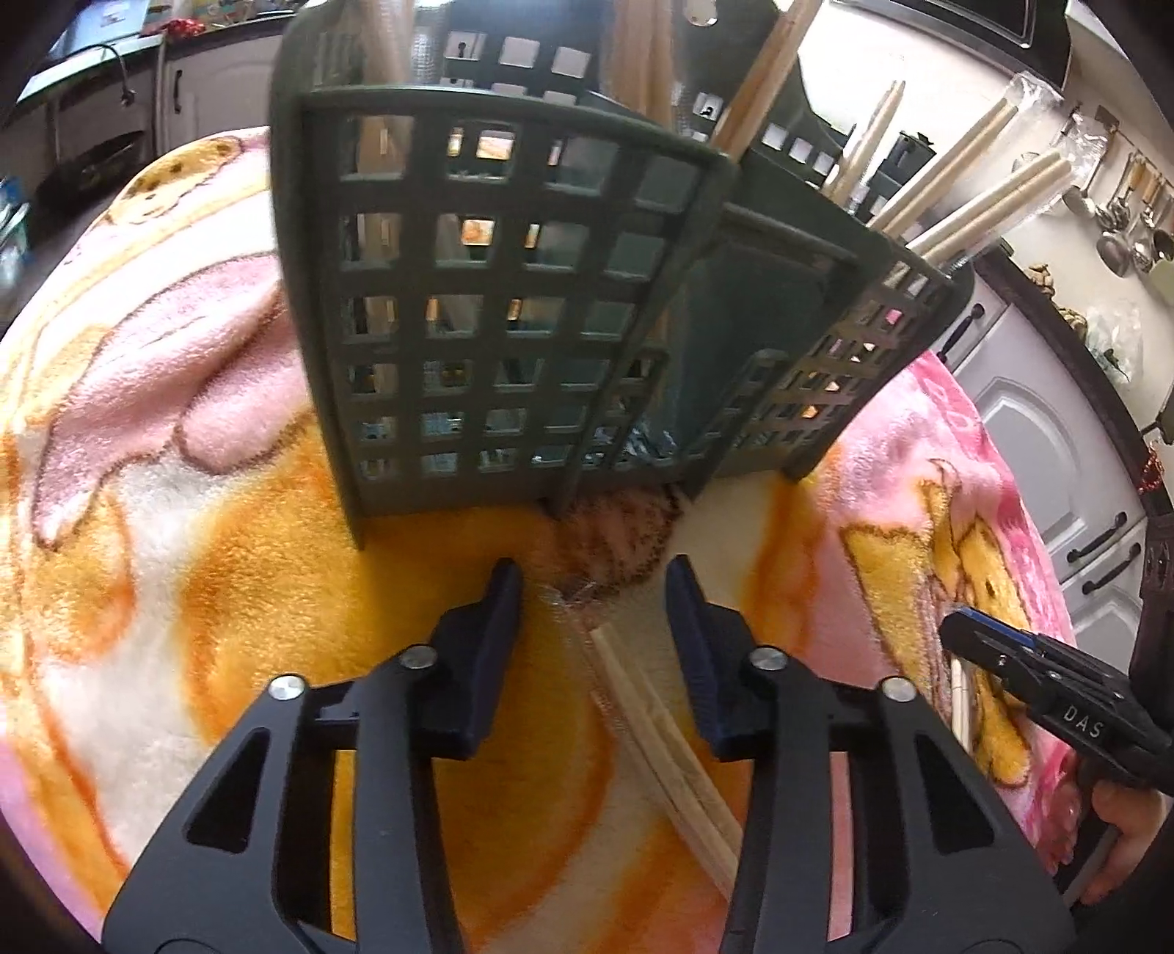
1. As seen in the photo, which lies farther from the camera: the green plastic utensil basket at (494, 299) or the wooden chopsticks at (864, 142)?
The wooden chopsticks.
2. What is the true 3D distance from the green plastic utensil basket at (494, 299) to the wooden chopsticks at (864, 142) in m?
0.164 m.
